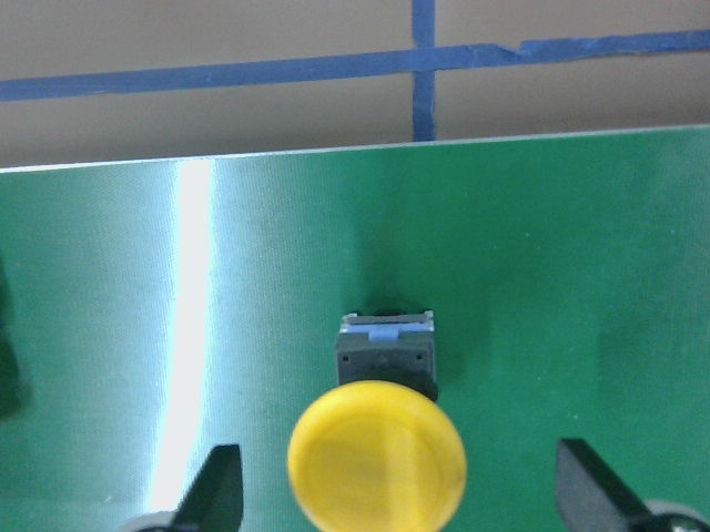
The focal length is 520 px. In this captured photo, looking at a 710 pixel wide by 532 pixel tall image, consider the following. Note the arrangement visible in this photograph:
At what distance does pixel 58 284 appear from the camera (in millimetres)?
191

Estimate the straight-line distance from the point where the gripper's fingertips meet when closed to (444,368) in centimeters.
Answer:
3.4

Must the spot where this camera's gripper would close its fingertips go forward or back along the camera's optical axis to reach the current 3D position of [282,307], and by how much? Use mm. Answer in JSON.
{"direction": "forward", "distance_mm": 23}

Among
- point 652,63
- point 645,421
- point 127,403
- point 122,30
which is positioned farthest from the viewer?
point 122,30

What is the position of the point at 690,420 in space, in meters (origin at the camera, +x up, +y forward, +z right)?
(-0.051, 0.170, 0.111)

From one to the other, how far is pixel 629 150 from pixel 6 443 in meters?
0.25

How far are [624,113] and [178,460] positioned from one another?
232 mm

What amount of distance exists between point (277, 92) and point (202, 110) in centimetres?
3.7

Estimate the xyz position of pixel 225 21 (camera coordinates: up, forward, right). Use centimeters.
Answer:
(11.2, 23.6, -6.0)

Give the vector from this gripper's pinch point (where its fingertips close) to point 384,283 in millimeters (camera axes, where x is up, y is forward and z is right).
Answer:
(52, 17, -2)

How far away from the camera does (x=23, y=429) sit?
0.657 feet

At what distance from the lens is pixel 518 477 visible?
17.9cm

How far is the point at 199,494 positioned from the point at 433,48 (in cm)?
19.7

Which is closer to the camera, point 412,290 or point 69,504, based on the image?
point 412,290

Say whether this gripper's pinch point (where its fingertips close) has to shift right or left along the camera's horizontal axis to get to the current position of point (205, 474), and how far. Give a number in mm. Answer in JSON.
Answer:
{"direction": "left", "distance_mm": 49}

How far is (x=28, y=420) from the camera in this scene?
20.0 centimetres

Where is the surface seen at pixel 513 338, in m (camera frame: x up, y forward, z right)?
(-0.025, 0.174, 0.053)

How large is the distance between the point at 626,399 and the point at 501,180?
0.277 ft

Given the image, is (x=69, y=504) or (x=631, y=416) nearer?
(x=631, y=416)

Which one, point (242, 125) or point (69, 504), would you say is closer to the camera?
point (69, 504)

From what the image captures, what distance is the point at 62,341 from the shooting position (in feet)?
0.64

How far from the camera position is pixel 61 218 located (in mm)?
188

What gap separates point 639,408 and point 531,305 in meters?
0.05

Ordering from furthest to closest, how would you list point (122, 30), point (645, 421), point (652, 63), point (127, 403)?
point (122, 30), point (652, 63), point (127, 403), point (645, 421)

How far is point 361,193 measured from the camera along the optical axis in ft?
0.57

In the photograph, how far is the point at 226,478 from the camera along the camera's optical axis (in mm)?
130

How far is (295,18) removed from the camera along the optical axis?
0.23 meters
